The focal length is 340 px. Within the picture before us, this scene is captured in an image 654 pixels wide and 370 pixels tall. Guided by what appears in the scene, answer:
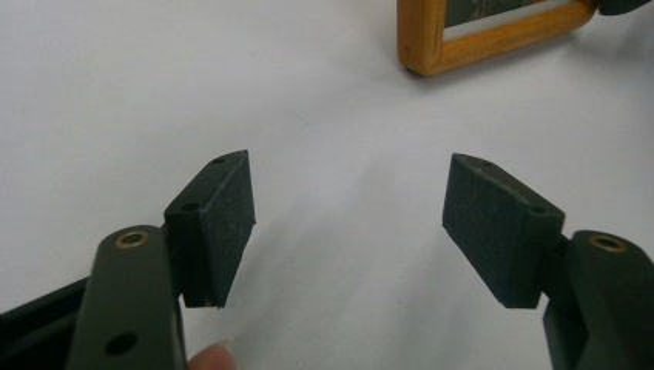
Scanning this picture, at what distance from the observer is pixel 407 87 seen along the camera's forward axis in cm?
17.0

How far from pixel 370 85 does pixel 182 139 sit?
93 millimetres

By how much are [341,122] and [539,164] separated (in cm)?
9.3

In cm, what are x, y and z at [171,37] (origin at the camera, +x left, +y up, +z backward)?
(8.1, 7.7, -17.4)

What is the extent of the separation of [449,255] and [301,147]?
7.5cm

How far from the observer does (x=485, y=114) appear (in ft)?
0.542

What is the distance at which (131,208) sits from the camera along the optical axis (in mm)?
128

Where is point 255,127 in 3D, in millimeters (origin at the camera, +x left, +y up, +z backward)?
(32, 26, -151)

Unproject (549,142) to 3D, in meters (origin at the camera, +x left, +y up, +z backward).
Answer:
(-0.107, 0.021, -0.160)

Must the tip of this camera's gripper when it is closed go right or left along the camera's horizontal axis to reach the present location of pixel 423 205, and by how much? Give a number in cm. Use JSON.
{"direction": "right", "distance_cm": 3.0}

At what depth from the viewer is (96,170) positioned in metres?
0.134

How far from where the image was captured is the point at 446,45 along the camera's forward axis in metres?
0.158

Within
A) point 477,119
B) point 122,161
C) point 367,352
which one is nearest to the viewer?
point 367,352

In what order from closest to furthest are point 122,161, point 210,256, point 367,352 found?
point 210,256 → point 367,352 → point 122,161

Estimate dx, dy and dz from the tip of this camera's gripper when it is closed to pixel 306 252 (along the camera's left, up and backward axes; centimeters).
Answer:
(1.7, -1.7, -1.2)

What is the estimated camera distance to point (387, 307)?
0.118 meters

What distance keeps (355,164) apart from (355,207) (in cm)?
2.1

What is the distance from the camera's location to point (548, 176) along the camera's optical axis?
15.0cm

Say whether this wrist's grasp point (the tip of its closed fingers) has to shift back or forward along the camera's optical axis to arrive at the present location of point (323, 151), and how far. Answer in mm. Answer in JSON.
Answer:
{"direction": "forward", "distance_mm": 34}

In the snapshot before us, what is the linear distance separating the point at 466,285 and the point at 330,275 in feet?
0.166

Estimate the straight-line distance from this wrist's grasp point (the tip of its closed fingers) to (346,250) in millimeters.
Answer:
22

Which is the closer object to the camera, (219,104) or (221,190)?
(221,190)

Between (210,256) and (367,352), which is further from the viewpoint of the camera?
(367,352)

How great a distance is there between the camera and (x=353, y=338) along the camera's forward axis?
112mm

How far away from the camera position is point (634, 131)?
0.550 ft

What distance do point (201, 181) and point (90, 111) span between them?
0.336 feet

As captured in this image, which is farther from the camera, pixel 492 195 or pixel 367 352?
pixel 367 352
